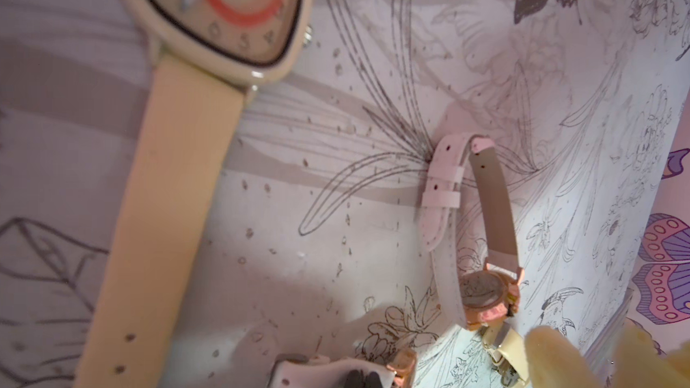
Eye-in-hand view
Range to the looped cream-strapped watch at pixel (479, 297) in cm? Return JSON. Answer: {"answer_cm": 12.2}
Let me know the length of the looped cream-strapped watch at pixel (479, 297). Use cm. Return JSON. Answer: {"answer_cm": 7.5}
